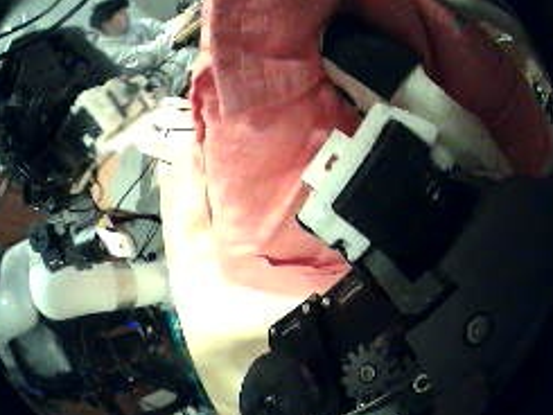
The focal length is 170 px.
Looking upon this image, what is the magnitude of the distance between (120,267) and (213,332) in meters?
0.213

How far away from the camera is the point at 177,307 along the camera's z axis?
11.28 inches

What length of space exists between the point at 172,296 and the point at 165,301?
0.020 metres

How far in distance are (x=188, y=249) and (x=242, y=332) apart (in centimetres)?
18.1

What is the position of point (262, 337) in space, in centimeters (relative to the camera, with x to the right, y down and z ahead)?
(-1.6, 20.1, 22.6)

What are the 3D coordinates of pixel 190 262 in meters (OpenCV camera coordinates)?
(-0.161, 0.109, 0.294)

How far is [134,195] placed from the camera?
1404 mm

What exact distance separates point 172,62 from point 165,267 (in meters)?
1.156

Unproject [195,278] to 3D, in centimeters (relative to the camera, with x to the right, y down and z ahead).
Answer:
(-14.8, 13.6, 28.4)

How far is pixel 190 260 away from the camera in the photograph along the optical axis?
0.295m

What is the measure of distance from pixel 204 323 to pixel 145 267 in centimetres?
17.0

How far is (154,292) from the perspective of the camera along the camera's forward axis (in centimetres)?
27.6

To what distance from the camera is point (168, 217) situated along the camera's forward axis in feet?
1.110

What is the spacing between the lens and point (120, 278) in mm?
218

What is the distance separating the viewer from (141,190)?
58.75 inches

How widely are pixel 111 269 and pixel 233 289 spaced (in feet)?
0.758

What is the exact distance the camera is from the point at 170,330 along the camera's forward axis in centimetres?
34.0

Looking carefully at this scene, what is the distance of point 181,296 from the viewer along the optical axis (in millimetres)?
288
